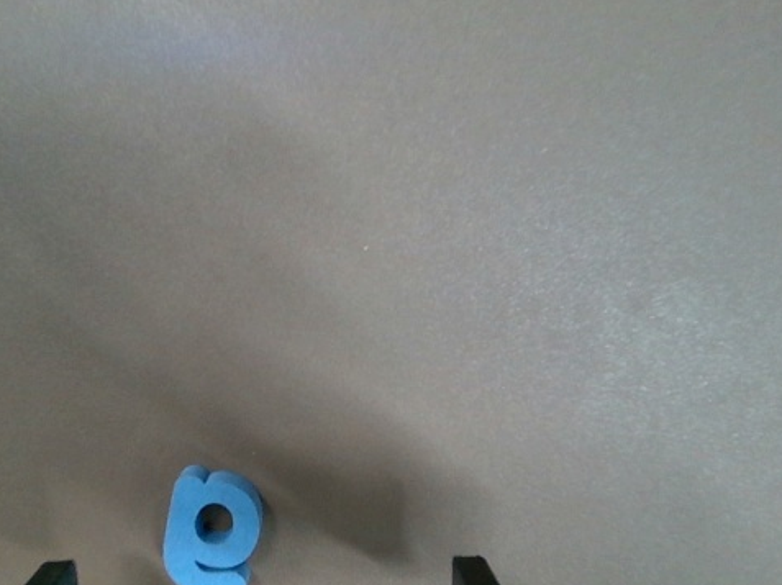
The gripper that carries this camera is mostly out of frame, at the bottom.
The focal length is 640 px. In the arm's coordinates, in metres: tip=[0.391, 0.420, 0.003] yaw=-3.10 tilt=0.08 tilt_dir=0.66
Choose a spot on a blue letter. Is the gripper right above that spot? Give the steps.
Blue letter: at (204, 559)
Going straight down, the gripper lands at: (269, 555)
Offset right in the picture ≈ -0.016 m
Offset up in the picture ≈ 0.004 m
Picture right, in the arm's axes = (cos(yaw), sin(yaw)) = (cos(-3.10), sin(-3.10)) = (-0.999, -0.042)
Picture up, in the arm's axes = (-sin(yaw), cos(yaw)) = (0.042, -0.999)
Move = offset right × picture right + offset up × picture up = -0.016 × (-0.999, -0.042) + 0.004 × (0.042, -0.999) = (0.016, -0.003) m
New position = tip + move = (0.391, 0.420) + (0.016, -0.003) = (0.407, 0.417) m
Distance to move = √(0.016² + (-0.003)²) = 0.016 m
Lined up (within 0.02 m)? 0.016 < 0.02, so yes
